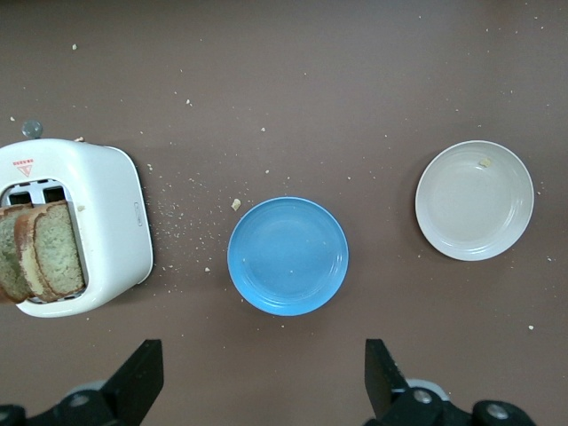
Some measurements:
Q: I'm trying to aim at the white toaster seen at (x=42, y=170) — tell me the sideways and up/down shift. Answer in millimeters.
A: Move 285 millimetres left and 96 millimetres up to align with the white toaster.
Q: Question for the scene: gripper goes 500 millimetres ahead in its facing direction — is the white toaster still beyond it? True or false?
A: False
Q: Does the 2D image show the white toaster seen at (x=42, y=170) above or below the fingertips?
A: In the 2D image, the white toaster seen at (x=42, y=170) is above the fingertips.
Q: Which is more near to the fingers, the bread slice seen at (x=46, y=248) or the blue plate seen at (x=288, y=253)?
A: Nearer: the bread slice
